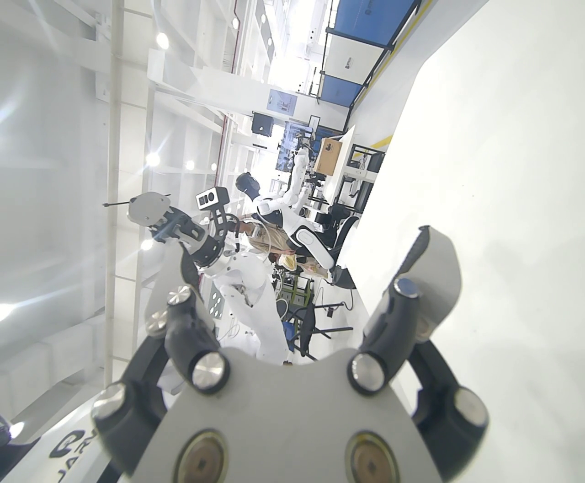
Does the spot at [338, 156] lie farther from the camera than the spot at [183, 22]?
No
Does the spot at [540, 232] lie farther from the camera than the spot at [475, 125]?
No
Does the spot at [481, 357] lie farther from the camera than the spot at [483, 135]?
No
Guess how far the spot at [368, 239] is from the lens. A rough figure will do. Reply in plain English.
It's about 58cm away.
What is the true 3D distance from the spot at [475, 125] to the spot at [183, 22]? A rough figure will do. Reply in plain English.
They're about 491cm apart.
